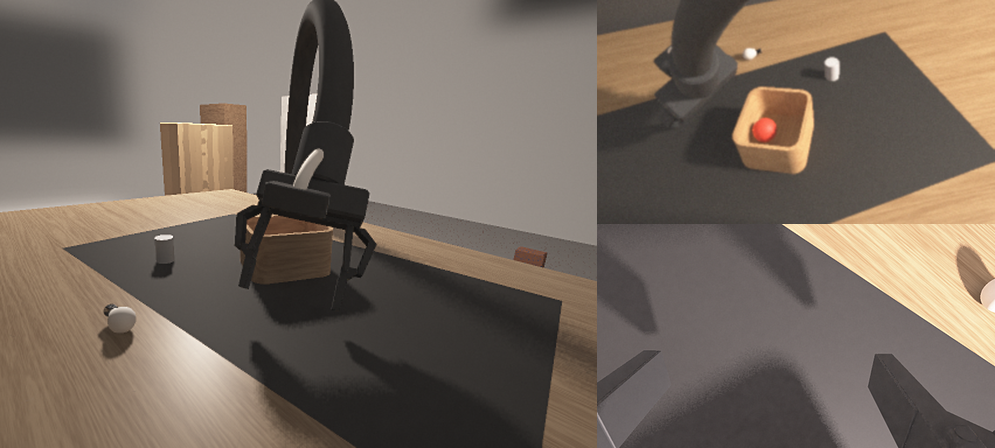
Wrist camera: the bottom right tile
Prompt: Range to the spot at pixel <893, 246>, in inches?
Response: 5.9 inches.

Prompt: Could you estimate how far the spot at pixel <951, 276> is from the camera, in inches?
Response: 6.2 inches.

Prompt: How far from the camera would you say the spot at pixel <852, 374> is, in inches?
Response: 5.3 inches.

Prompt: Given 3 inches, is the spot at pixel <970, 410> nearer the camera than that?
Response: No.

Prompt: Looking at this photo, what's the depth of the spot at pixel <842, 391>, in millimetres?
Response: 134 millimetres.

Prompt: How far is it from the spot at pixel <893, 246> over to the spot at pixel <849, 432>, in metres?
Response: 0.134 metres.

